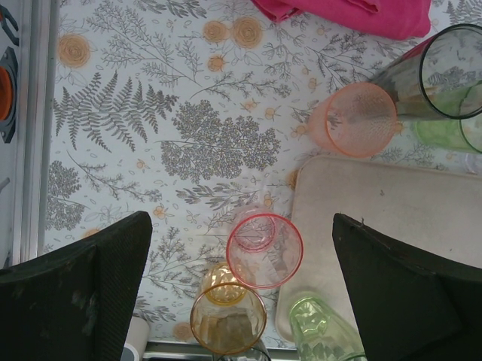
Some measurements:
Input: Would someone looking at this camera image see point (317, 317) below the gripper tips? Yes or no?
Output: Yes.
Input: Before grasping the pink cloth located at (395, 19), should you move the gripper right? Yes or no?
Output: Yes
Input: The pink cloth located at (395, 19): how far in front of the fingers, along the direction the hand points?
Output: Something like 30.9 cm.
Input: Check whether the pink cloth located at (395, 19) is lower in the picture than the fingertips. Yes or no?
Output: No.
